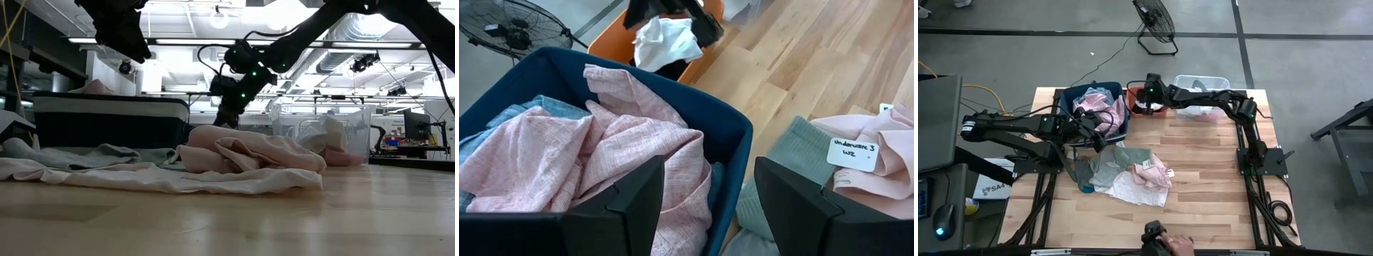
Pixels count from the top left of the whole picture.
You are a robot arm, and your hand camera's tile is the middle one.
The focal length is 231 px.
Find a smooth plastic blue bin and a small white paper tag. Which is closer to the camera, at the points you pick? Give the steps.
Smooth plastic blue bin: pixel (732, 124), depth: about 21.7 cm
Small white paper tag: pixel (852, 153), depth: about 28.5 cm
Depths: 21.7 < 28.5
Closer to the camera: smooth plastic blue bin
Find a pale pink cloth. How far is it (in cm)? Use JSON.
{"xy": [886, 167], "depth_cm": 26.0}
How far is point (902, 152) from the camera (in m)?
0.252
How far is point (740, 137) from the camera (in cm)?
21.8
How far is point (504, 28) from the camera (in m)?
1.182
